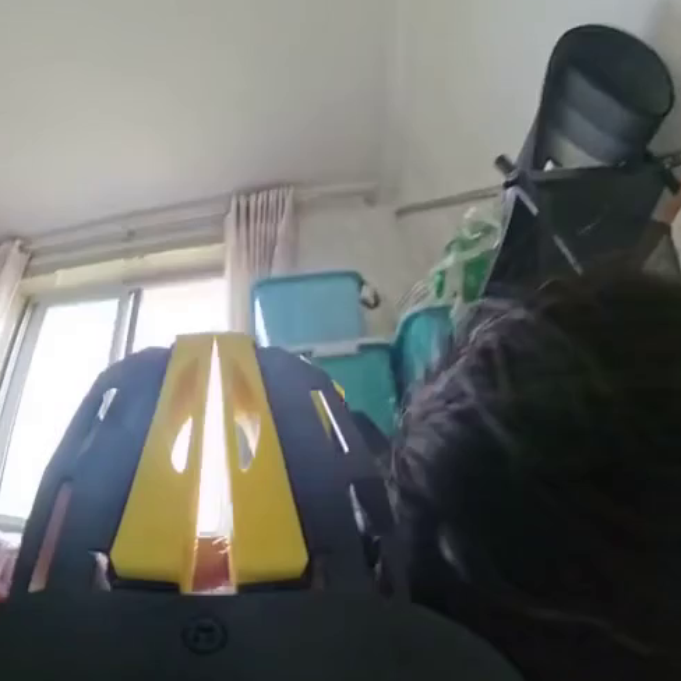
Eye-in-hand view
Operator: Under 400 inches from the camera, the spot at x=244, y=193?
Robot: Yes.
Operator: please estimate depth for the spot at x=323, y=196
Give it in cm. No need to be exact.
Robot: 419 centimeters.
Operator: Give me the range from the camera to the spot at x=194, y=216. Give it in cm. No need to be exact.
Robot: 404 centimeters.
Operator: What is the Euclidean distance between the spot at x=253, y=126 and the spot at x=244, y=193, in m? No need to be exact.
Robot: 0.85 meters.
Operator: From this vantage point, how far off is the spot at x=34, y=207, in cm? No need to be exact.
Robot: 336 centimeters.
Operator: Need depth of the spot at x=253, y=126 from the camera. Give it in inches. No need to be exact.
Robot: 131 inches.
